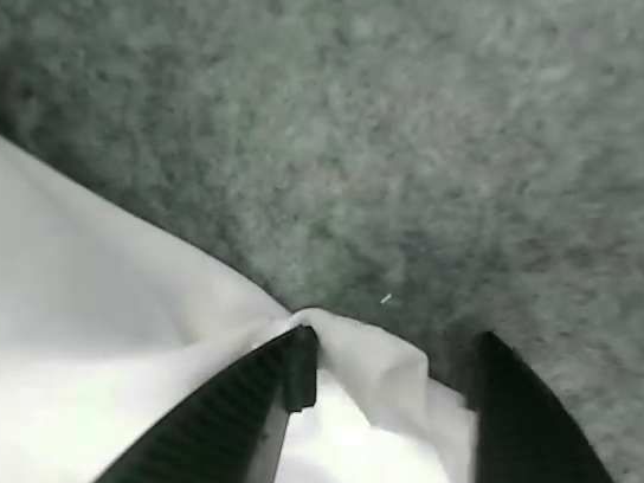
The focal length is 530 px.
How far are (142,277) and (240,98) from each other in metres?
0.045

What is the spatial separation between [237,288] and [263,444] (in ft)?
0.110

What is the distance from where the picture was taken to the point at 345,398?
0.121 meters

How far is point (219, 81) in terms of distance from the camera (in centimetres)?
9.7

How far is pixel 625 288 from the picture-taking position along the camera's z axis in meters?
0.109

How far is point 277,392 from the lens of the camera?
109 mm

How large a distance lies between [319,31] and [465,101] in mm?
28

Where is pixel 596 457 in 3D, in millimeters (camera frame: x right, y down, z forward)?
(44, 34, 82)

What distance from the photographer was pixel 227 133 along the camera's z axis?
10.2 centimetres

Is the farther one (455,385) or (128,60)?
(455,385)

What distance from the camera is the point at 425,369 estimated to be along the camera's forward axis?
119 mm

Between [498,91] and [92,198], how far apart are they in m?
0.081

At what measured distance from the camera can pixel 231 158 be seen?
10.4 cm

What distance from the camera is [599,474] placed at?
0.258 ft

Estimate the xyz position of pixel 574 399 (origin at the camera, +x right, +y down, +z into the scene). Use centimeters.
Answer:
(6.1, 3.8, 12.6)

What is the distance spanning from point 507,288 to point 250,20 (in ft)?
0.238

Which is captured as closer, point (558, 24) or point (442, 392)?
point (558, 24)

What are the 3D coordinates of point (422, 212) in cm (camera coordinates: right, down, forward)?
(2.0, -0.6, 10.5)

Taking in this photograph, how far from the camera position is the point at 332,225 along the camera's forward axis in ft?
0.357

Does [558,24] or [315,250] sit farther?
[315,250]

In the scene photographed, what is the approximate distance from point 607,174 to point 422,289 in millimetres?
43
